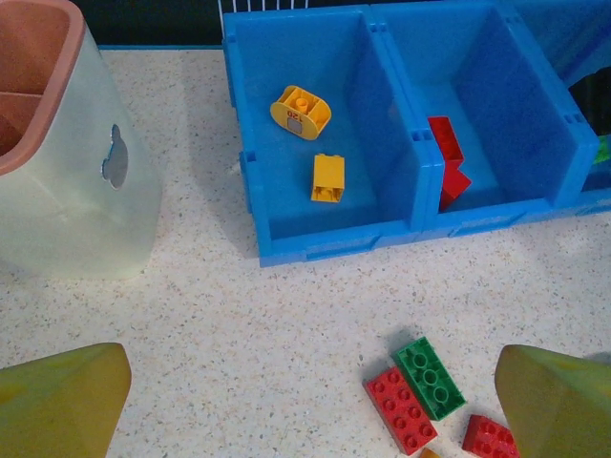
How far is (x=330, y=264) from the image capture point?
384 mm

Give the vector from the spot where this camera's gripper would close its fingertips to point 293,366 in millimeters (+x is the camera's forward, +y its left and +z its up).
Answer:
(248, 12, -93)

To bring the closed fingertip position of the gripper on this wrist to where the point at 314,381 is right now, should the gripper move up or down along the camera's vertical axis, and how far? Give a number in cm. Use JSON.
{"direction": "down", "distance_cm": 10.5}

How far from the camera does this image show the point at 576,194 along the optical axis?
1.184 ft

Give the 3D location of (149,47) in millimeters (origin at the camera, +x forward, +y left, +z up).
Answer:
(492, 209, 242)

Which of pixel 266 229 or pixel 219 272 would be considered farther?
pixel 219 272

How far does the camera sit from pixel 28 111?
0.743 ft

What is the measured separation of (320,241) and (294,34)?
0.222 m

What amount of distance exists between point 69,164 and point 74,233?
0.062 metres

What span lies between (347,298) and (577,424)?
307mm

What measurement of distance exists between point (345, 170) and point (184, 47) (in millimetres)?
283

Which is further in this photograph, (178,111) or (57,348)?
(178,111)

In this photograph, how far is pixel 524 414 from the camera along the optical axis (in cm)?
8.2

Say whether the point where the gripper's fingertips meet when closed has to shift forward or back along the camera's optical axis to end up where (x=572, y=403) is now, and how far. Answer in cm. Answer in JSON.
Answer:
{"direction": "back", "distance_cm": 2.6}

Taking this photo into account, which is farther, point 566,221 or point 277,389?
point 566,221

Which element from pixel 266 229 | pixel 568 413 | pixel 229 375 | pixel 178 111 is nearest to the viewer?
pixel 568 413

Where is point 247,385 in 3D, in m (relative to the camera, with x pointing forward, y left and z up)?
(0.332, 0.052, -0.140)

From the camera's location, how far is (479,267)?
396 millimetres

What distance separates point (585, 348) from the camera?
0.368 meters

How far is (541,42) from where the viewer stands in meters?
0.460

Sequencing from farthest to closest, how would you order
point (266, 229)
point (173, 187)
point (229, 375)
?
point (173, 187) > point (229, 375) > point (266, 229)

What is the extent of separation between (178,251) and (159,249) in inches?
0.72

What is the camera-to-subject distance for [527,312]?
14.93 inches

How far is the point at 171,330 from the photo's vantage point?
0.346m

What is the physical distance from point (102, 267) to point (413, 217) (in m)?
0.281

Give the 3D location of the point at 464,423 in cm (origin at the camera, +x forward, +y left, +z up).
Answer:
(33.2, -14.3, -17.6)

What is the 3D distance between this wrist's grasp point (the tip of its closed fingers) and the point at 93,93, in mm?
235
